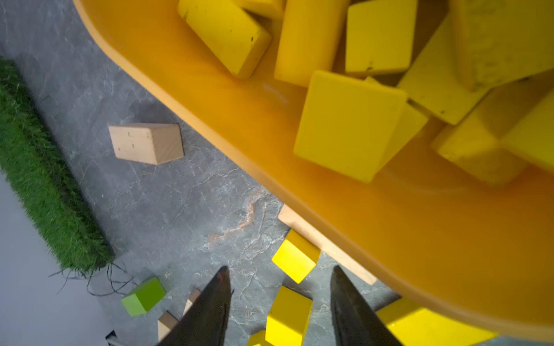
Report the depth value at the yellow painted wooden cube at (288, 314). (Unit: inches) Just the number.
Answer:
6.2
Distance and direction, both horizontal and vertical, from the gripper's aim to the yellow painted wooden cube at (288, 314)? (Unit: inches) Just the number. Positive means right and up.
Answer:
0.3, -3.2
